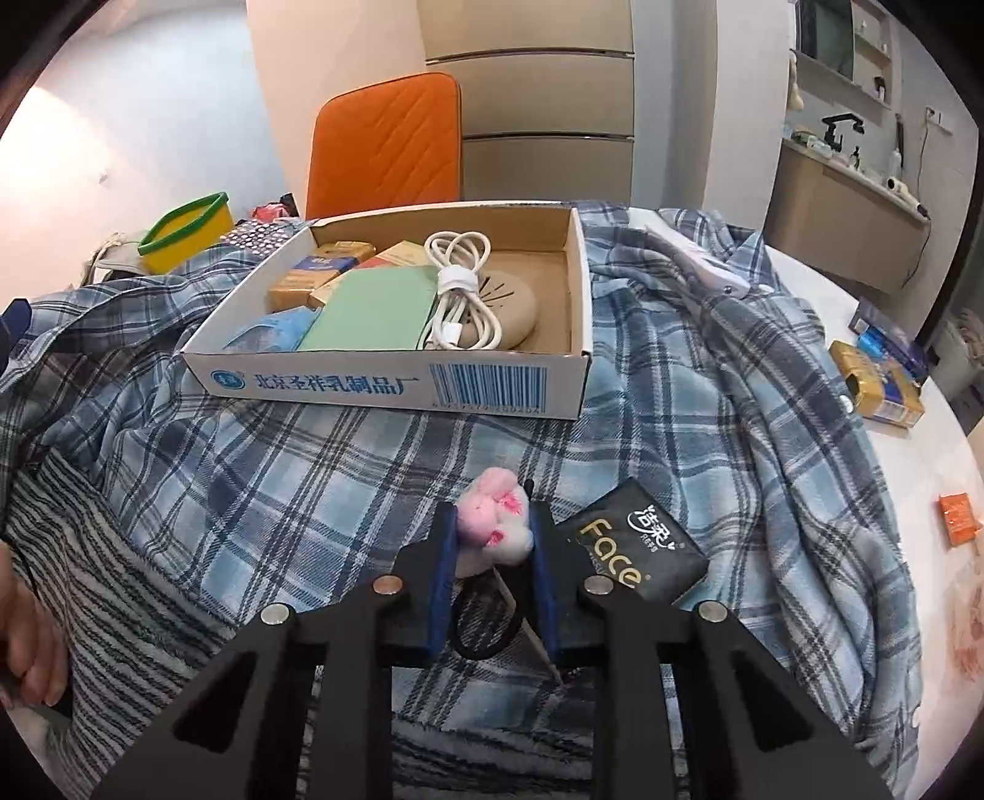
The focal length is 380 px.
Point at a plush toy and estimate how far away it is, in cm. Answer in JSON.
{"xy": [493, 506], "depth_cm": 11.8}
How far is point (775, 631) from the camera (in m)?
0.099
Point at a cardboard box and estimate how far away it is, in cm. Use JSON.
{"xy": [538, 240], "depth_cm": 28.1}
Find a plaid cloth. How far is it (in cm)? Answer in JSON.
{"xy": [767, 454], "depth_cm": 13.8}
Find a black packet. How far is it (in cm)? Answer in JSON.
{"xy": [637, 545], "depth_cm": 11.7}
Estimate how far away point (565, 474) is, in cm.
15.7
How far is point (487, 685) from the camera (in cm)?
10.8
